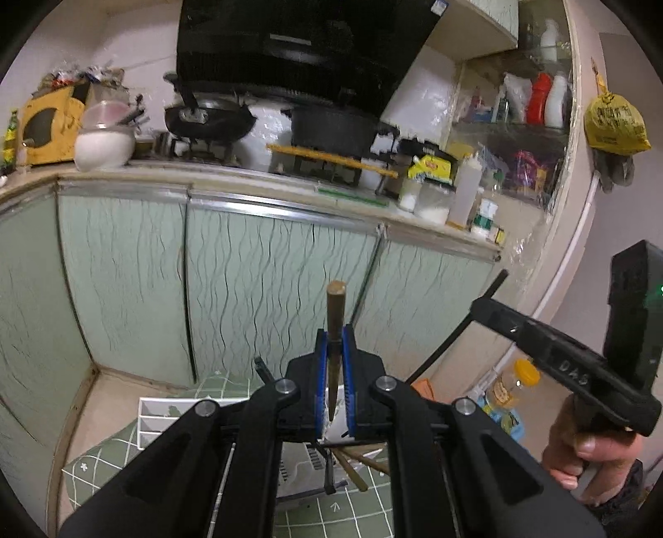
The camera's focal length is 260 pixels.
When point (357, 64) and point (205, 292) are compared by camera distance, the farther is point (357, 64).
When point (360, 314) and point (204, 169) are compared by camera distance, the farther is point (360, 314).
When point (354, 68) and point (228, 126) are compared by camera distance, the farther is point (354, 68).
